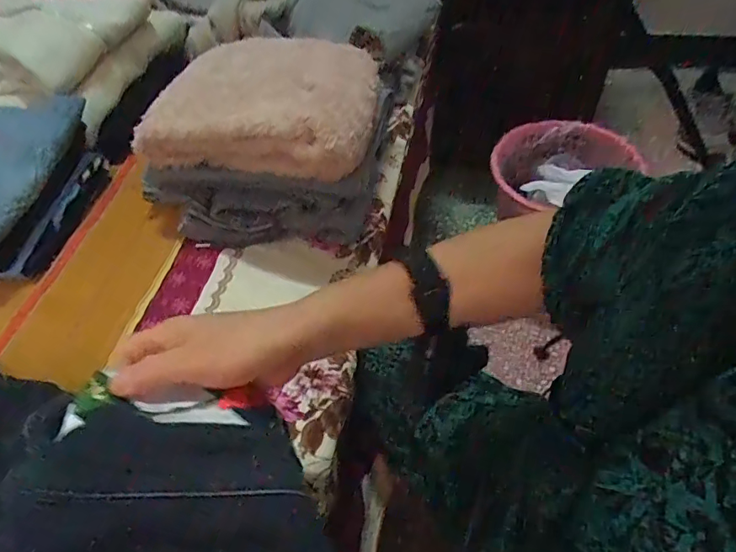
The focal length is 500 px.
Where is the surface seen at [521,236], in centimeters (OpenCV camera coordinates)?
(11.9, -3.0, 38.4)

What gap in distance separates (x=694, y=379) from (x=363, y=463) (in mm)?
379

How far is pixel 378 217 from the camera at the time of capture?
0.656 metres

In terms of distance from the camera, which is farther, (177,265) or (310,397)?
(177,265)

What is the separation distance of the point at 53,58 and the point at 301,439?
1.904 feet

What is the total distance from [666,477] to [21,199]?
0.692m

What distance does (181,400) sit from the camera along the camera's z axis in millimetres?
323

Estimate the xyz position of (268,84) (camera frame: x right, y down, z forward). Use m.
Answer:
(-0.118, -0.227, 0.589)

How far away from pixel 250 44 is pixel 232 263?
282 mm

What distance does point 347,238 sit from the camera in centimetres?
61.4

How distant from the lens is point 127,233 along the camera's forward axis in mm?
632

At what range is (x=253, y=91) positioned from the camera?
587 mm

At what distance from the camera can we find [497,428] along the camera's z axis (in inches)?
19.52

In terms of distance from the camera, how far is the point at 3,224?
57.8cm

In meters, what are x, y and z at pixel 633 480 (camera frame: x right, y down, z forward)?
(0.158, 0.122, 0.295)

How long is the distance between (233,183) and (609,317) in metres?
0.436

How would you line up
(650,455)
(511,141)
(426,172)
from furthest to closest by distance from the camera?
(426,172) > (511,141) > (650,455)

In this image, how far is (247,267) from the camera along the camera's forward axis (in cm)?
59.9

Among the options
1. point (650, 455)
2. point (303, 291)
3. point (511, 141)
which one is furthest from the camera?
point (511, 141)

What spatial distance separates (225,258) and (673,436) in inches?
19.17

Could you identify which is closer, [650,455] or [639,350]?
[650,455]

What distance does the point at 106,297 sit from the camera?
1.944ft

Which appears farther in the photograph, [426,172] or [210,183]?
[426,172]
